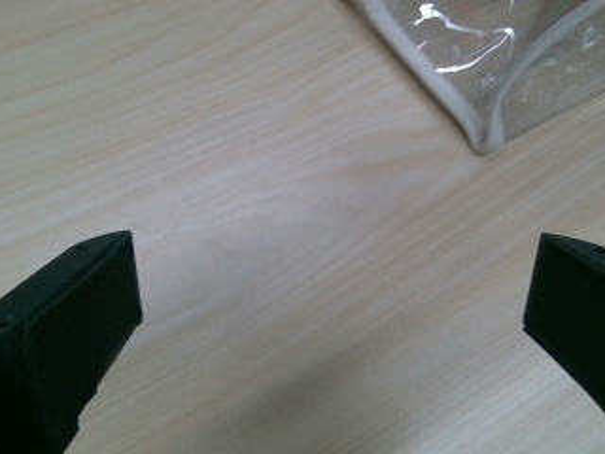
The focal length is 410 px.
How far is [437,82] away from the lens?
0.668 feet

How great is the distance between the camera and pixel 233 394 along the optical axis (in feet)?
0.494

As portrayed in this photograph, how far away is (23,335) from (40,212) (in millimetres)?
143

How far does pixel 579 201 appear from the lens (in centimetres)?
18.8

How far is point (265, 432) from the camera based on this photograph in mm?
146

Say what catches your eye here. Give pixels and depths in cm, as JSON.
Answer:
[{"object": "pouch", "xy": [484, 133], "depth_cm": 19.1}]

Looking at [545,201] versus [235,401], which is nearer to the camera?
[235,401]

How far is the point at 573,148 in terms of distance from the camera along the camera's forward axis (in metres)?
0.199

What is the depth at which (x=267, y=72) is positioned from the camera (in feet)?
0.693

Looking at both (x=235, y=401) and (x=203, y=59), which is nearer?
(x=235, y=401)

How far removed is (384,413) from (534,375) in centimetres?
6.0

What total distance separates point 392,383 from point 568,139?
147 mm

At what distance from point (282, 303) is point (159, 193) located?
74 millimetres

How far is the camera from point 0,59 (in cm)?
21.0

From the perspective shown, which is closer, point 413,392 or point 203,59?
point 413,392

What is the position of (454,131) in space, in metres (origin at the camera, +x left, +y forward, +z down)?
(-0.074, 0.200, -0.046)

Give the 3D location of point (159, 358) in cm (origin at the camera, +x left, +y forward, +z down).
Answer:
(5.4, 15.4, 5.0)

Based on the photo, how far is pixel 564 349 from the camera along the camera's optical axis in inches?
3.22
